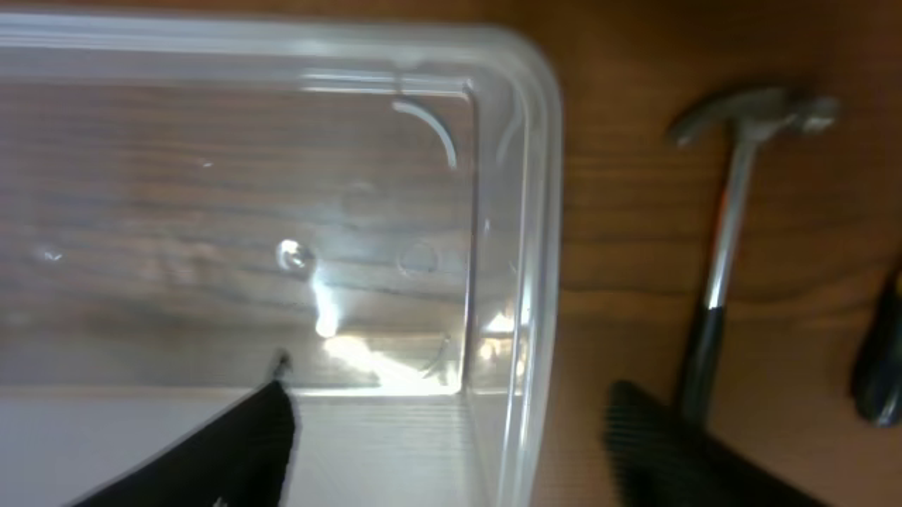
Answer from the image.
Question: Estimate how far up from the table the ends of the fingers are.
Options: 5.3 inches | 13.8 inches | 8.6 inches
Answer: 5.3 inches

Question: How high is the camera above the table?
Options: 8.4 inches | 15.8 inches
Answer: 8.4 inches

